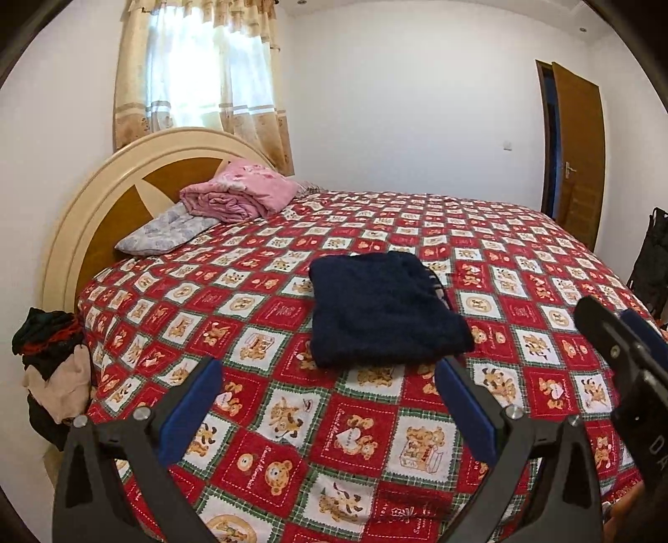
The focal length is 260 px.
distance the pink folded blanket at (240, 195) to the bed at (522, 259)	111.7 cm.
distance pixel (307, 499) to pixel (505, 111)	276.9 cm.
distance pixel (430, 393) to pixel (310, 323)	21.9 cm.
